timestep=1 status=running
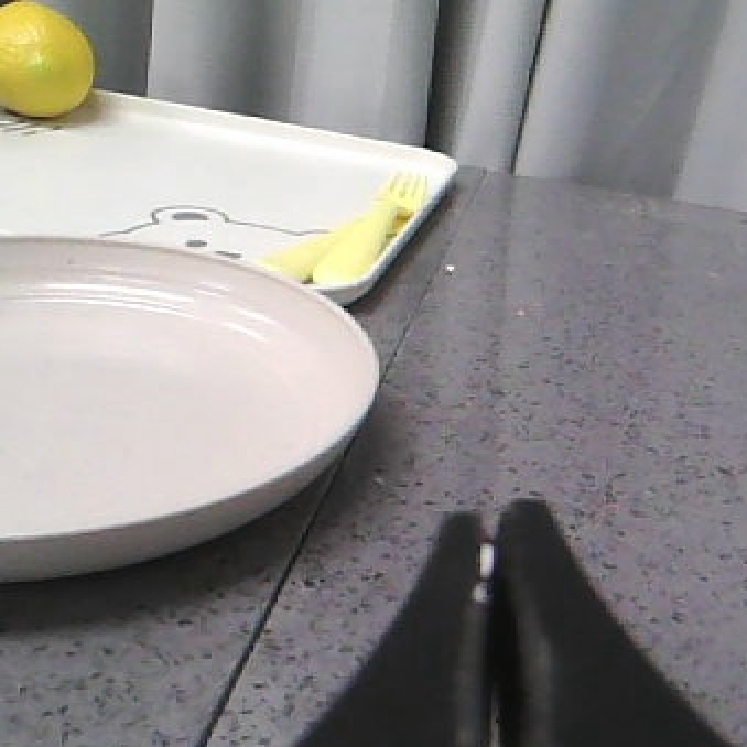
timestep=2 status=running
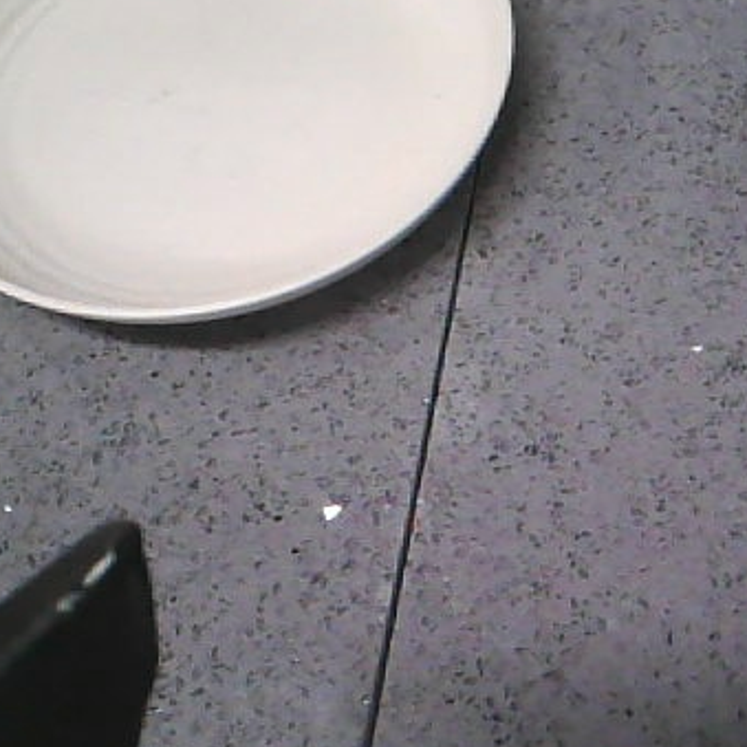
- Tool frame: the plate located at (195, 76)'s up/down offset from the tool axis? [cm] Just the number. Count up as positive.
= 1.2
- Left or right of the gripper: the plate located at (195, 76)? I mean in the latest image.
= left
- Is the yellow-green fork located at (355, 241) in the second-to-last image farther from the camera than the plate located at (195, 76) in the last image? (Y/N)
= Y
